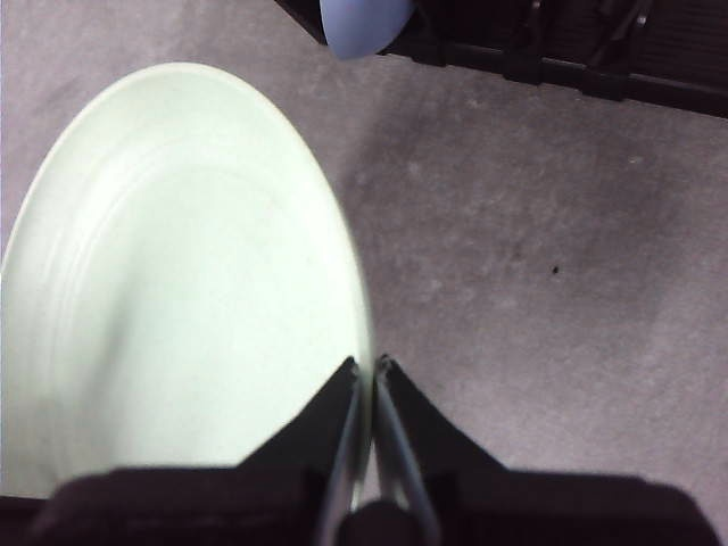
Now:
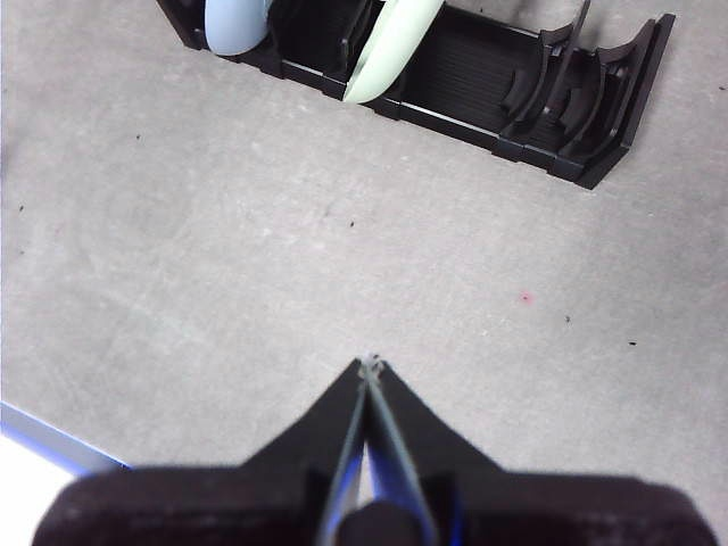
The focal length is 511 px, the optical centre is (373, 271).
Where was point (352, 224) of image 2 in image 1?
[555, 270]
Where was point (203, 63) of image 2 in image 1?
[342, 63]
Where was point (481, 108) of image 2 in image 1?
out of view
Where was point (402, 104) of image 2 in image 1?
[629, 76]
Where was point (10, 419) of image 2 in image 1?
hidden
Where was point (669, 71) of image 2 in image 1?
out of view
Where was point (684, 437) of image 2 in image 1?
out of view
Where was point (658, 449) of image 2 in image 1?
out of view
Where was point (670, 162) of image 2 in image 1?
out of view
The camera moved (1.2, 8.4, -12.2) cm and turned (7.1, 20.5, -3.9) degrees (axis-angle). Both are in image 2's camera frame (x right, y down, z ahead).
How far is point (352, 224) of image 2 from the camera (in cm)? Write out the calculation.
Same point in image 1: (555, 270)
Lens distortion: small
Corrected for the turn = (555, 270) rotated by (-7.1, -20.5, 3.9) degrees = (363, 338)
Disparity in y = 338 - 224 = 114 px
Pixels from centre = 338 - 271 = 67 px
Depth = (focal length * move down - pixels from centre * move ahead) / disparity = (511 * 8.4 - 67 * (-12.2)) / 114 = (4292.4 - (-817.4)) / 114 = 5109.8 / 114 = 44.8 cm
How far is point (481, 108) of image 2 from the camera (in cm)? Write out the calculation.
Same point in image 1: out of view, so can't triangulate
Estimated depth ≈ 45.9 cm
